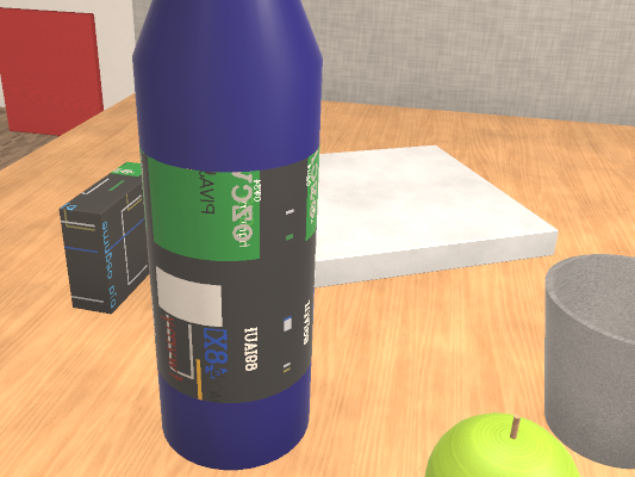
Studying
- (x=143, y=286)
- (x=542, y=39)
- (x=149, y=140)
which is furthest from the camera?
(x=542, y=39)

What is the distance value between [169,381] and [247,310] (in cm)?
6.0

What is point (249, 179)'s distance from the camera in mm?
257

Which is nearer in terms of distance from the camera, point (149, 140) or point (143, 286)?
point (149, 140)

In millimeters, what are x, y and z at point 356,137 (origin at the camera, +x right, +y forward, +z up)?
(45, 777, 116)

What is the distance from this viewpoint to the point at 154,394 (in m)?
0.368

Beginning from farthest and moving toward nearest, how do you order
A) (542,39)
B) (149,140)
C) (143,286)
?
(542,39)
(143,286)
(149,140)

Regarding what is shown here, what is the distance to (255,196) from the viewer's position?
0.261 m

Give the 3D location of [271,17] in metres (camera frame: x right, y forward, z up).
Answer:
(-0.017, 0.243, 0.080)

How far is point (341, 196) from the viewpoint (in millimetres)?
564

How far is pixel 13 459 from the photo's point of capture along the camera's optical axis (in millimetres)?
323

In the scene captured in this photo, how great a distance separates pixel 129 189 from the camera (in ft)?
1.432

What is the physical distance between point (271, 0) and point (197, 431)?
0.193 meters

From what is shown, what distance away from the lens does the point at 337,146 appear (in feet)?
2.454

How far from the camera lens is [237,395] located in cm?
30.2

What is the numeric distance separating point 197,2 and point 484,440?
196 millimetres

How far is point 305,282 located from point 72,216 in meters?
0.182

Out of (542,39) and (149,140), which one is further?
(542,39)

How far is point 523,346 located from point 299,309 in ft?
0.600

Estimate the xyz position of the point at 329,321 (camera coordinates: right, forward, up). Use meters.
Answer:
(0.008, 0.437, -0.053)

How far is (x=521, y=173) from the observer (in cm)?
69.1
